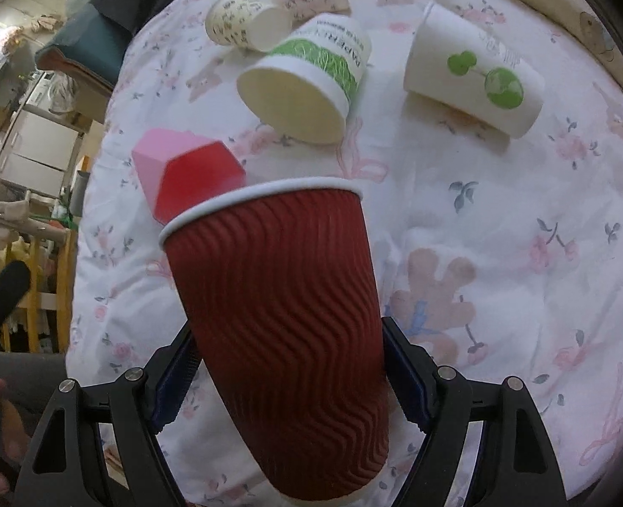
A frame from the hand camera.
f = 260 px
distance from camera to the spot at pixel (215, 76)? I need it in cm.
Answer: 22.0
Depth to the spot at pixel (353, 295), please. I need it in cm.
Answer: 8.0
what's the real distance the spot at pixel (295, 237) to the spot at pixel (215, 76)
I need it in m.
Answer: 0.258
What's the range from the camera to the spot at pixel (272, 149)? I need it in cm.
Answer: 17.7
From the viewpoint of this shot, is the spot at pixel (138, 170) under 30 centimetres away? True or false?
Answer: true
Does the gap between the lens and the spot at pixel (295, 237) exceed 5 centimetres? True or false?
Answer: true
